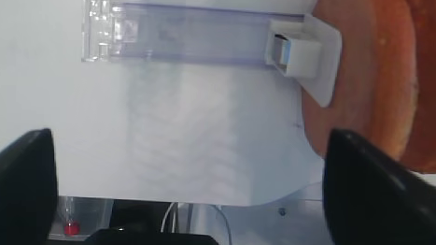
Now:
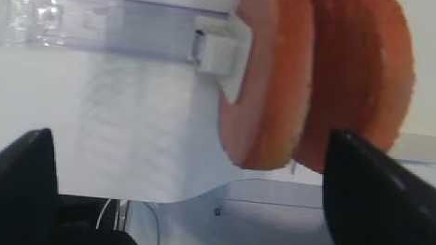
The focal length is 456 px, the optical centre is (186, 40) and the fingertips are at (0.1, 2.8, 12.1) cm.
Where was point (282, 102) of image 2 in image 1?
[390, 104]
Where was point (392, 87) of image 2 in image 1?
out of view
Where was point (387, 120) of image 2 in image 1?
out of view
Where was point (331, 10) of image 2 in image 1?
[420, 7]
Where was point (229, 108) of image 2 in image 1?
[319, 112]
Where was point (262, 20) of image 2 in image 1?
[353, 21]
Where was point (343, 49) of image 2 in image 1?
out of view
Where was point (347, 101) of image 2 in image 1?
out of view
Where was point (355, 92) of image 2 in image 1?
out of view
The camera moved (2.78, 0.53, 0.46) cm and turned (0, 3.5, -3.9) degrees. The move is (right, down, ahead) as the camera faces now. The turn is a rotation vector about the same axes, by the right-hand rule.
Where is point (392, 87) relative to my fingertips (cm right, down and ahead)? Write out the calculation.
In image 1: out of view, so can't triangulate
Estimated depth: about 18.2 cm
Right of the camera = (x - centre x) * depth / focal length = (392 - 186) * 18.2 / 456 = 8.2 cm
Down from the camera = (y - centre y) * depth / focal length = (87 - 40) * 18.2 / 456 = 1.9 cm
From the fingertips = (right, down, depth) - fingertips = (8.2, 1.9, 18.2) - (0.1, 2.8, 12.1) = (8.1, -0.9, 6.1) cm
Between the fingers? no
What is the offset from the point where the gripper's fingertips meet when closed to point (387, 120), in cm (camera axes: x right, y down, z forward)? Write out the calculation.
In image 1: out of view, so can't triangulate
Estimated depth: about 18.5 cm
Right of the camera = (x - centre x) * depth / focal length = (387 - 186) * 18.5 / 456 = 8.2 cm
Down from the camera = (y - centre y) * depth / focal length = (120 - 40) * 18.5 / 456 = 3.2 cm
From the fingertips = (right, down, depth) - fingertips = (8.2, 3.2, 18.5) - (0.1, 2.8, 12.1) = (8.1, 0.4, 6.4) cm
Between the fingers? no
